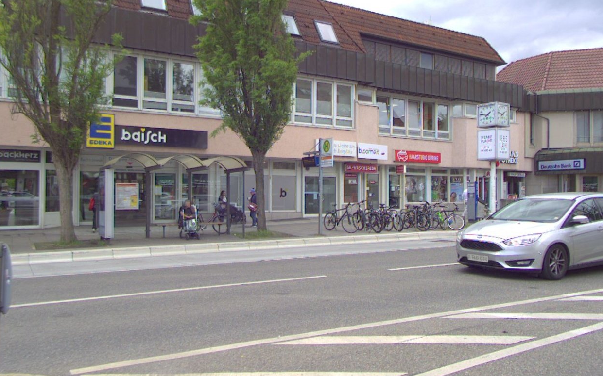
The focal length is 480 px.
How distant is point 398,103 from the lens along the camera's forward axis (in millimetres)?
32237

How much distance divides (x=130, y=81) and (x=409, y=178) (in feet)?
59.4

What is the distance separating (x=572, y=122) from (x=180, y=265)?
3405 cm

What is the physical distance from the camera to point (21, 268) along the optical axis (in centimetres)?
947

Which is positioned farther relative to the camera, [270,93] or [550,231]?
[270,93]

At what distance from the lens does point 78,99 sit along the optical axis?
13746mm

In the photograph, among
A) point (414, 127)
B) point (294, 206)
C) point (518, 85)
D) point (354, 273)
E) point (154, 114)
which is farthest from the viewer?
point (518, 85)

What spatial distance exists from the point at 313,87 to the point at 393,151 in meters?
6.94

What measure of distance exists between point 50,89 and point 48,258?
200 inches

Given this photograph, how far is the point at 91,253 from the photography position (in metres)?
12.0

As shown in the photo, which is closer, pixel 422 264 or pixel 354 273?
pixel 354 273

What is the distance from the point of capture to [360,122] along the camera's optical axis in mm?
26574

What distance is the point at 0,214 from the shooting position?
20021 millimetres

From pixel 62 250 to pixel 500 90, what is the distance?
29.3 meters

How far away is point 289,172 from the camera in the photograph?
2521 cm

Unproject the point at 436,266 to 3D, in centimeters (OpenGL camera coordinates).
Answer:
(252, -143, -928)

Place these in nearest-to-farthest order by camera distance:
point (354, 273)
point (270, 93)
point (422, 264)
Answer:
point (354, 273)
point (422, 264)
point (270, 93)

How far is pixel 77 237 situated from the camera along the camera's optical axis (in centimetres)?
1426

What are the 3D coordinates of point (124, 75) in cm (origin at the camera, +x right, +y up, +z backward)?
(-734, 446, -1926)

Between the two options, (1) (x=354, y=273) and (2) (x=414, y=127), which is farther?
(2) (x=414, y=127)

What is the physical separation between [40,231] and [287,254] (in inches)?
404

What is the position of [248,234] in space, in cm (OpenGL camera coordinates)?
(-185, -155, -1646)

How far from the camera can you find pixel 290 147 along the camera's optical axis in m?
23.4
